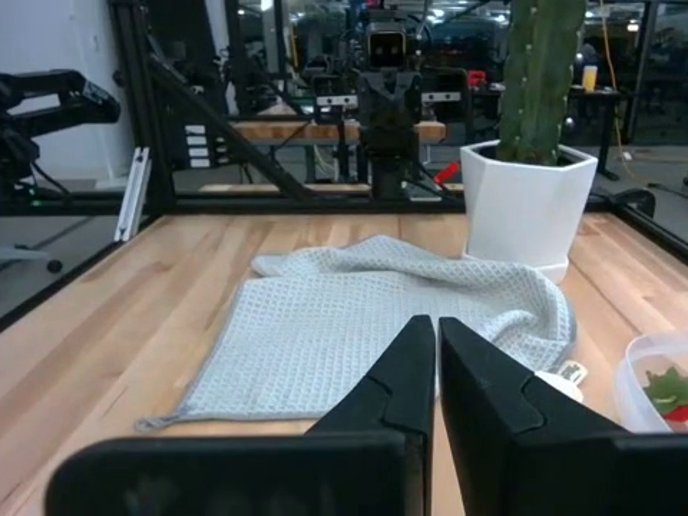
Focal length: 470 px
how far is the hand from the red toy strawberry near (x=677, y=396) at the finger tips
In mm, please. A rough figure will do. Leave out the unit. 282
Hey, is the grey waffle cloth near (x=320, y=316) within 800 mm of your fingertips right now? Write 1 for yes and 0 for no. 1
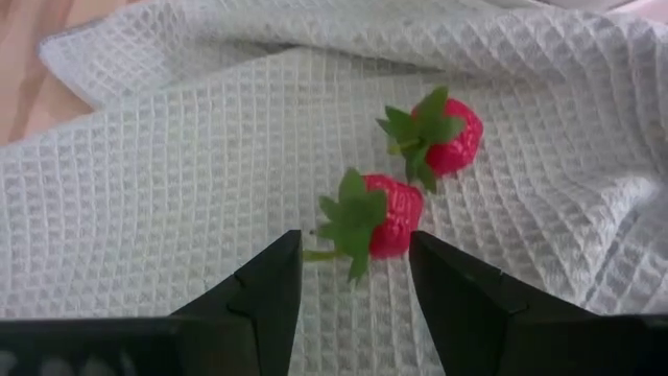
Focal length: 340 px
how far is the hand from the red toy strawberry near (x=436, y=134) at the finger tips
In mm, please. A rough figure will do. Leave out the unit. 53
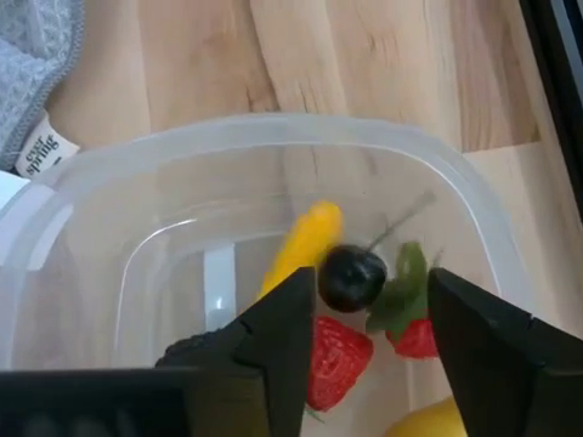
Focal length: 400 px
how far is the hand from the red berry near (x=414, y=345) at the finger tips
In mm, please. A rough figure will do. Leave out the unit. 44
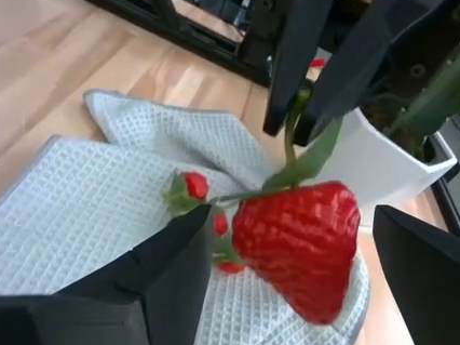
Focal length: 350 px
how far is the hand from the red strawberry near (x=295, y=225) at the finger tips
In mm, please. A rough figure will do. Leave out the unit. 28
